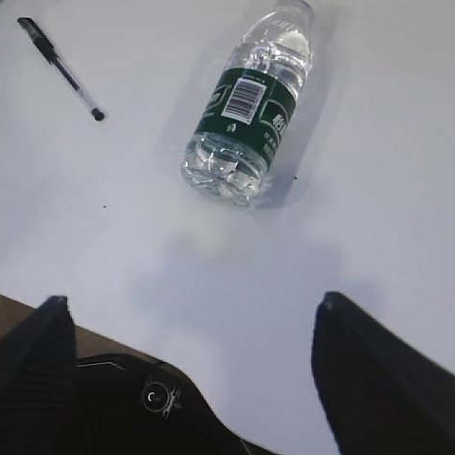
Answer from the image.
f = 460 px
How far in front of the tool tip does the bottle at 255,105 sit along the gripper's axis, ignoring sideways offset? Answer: ~0.216 metres
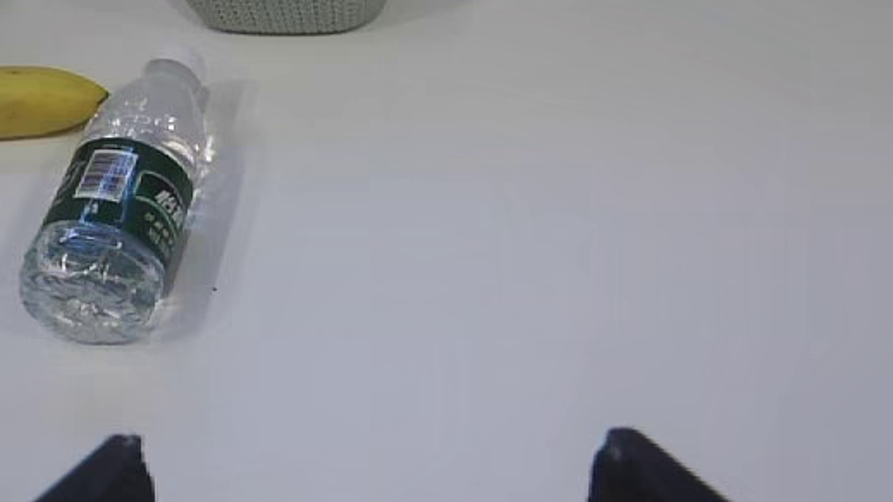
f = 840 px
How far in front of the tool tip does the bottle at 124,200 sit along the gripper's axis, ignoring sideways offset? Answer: ~0.267 metres
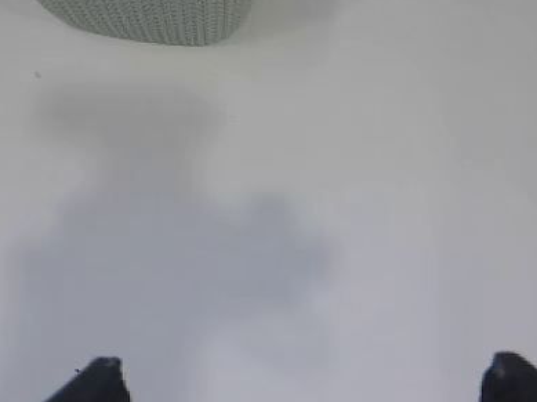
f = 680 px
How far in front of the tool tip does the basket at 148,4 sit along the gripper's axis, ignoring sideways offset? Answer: ~0.289 metres
